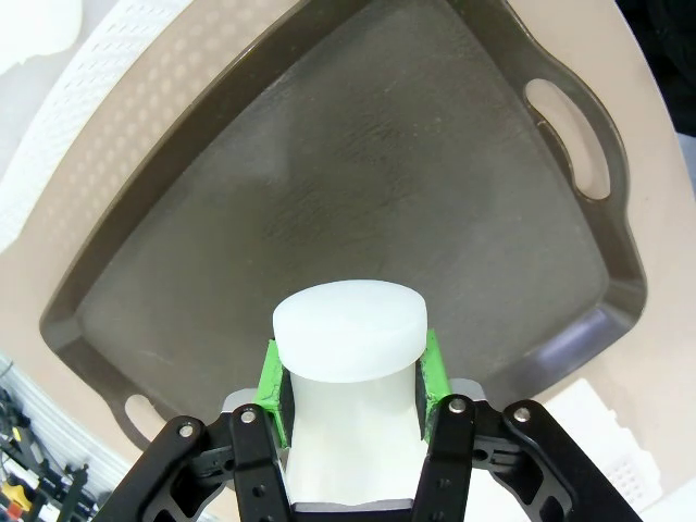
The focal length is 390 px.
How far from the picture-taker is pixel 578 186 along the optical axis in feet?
0.699

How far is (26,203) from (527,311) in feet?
1.173

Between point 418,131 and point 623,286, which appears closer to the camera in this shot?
point 418,131

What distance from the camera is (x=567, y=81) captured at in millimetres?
160

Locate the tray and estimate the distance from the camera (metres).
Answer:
(325, 163), 0.213 metres

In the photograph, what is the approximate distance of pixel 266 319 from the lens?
0.261 metres

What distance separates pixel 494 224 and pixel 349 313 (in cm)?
14.1

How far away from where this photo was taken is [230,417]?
0.108m

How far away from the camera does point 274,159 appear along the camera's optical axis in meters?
0.212

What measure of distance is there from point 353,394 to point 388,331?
0.022 m

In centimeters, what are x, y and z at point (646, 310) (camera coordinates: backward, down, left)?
(-25.7, 3.3, -24.3)

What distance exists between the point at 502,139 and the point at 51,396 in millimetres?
479

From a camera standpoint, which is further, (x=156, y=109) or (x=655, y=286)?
(x=655, y=286)

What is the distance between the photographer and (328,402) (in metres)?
0.120

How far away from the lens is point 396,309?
12.7cm

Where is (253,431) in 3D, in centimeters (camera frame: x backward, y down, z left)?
(-9.7, 4.3, 2.5)

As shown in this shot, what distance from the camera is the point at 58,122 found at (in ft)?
0.511

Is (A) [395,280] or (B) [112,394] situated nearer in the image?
(A) [395,280]
